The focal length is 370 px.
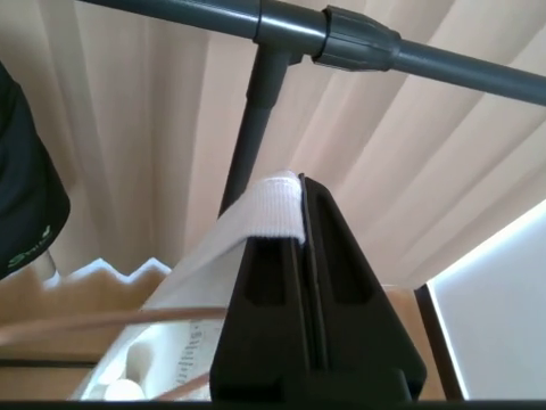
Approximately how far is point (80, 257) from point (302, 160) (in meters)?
0.790

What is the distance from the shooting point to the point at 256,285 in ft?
0.308

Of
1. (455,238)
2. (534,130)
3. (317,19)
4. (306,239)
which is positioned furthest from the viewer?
(455,238)

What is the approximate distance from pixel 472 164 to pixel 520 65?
0.923 ft

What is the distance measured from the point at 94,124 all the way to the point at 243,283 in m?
0.777

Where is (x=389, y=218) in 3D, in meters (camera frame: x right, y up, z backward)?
(0.345, -0.038, -1.104)

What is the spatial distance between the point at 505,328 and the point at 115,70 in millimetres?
1245

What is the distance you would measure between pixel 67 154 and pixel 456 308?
1.298 m

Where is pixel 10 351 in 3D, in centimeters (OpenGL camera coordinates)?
(-76.2, -42.5, -104.8)

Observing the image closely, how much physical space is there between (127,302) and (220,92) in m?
0.831

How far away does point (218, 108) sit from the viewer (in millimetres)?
755

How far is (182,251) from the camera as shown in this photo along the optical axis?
1.159 m

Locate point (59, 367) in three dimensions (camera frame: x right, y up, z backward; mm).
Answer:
(-628, -477, -1067)

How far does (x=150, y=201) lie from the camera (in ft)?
3.448

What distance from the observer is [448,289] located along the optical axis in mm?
1347

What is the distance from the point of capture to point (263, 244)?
0.105m

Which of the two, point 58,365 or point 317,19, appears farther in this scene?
point 58,365

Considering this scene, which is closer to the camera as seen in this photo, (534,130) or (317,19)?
(317,19)

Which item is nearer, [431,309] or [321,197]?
[321,197]

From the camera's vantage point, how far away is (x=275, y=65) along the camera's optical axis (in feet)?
0.796

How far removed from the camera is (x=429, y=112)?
0.791 meters

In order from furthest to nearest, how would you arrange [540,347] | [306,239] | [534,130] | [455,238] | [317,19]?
[455,238]
[540,347]
[534,130]
[317,19]
[306,239]

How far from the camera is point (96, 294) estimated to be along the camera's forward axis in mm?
1211
